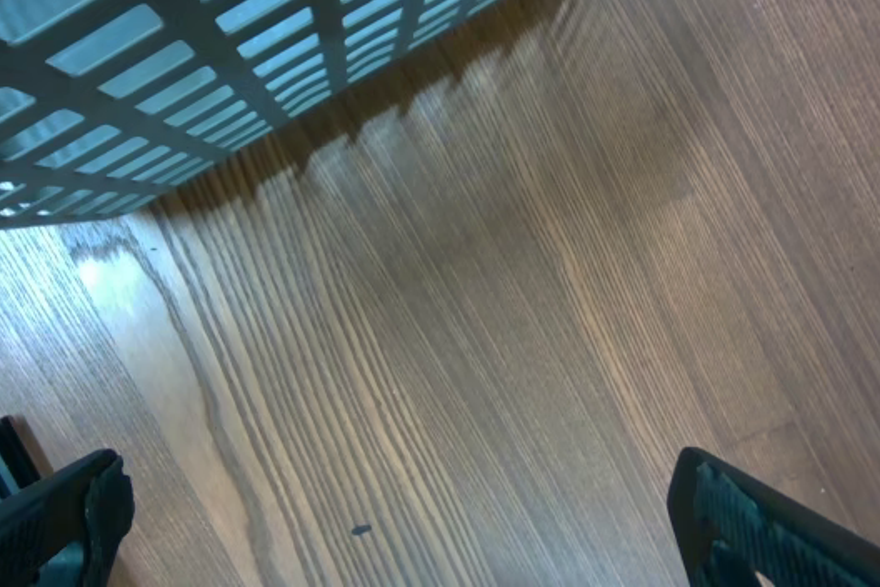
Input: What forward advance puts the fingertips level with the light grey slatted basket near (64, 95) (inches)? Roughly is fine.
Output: Close to 3 inches.
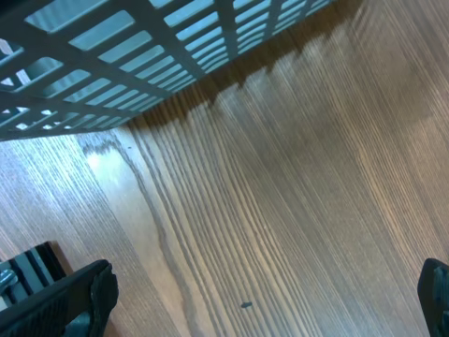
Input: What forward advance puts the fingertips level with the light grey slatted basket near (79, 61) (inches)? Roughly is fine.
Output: Close to 3 inches.
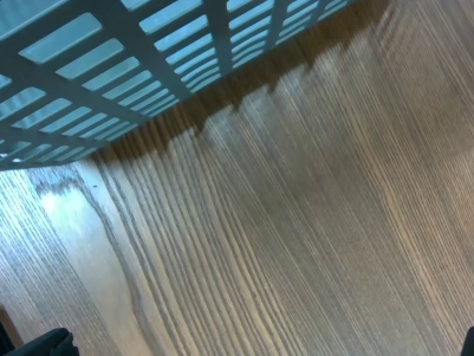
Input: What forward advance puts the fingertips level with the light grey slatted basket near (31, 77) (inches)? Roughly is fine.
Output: Close to 3 inches.
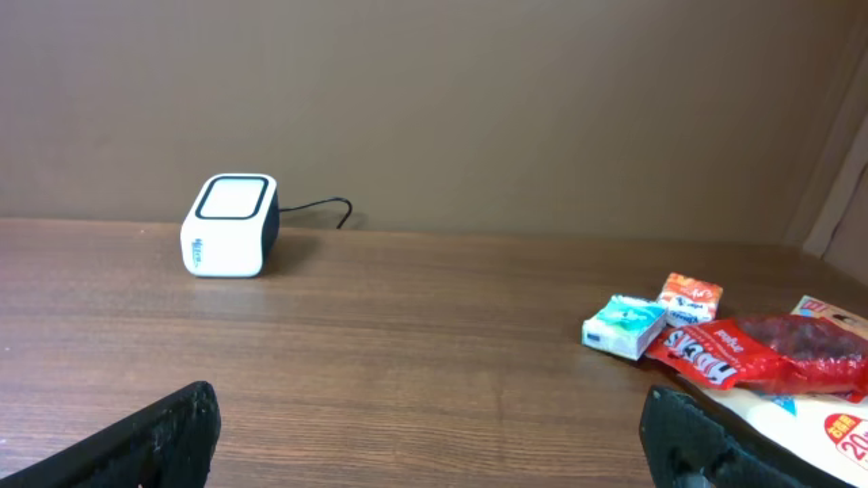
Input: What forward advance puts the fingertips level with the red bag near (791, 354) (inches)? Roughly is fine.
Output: Close to 7 inches.
